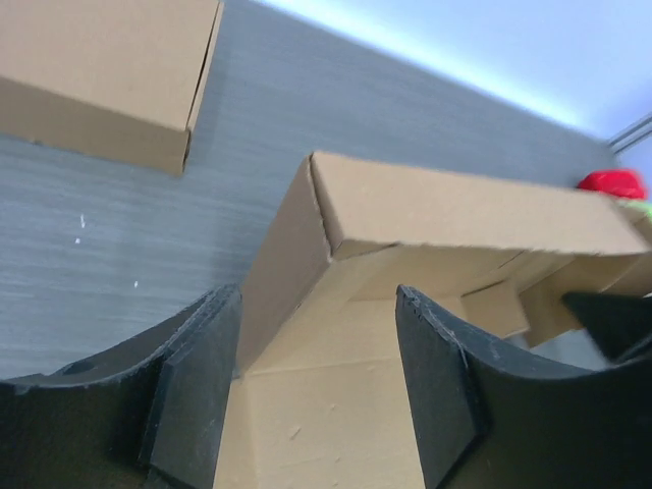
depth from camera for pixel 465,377 Approx. 8.0 cm
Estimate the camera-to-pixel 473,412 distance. Approx. 7.6 cm
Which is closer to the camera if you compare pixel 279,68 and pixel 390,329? Pixel 390,329
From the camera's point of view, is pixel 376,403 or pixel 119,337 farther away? Pixel 376,403
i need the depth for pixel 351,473 Approx. 32.0 cm
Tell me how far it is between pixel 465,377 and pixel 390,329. Approx. 31.6 cm
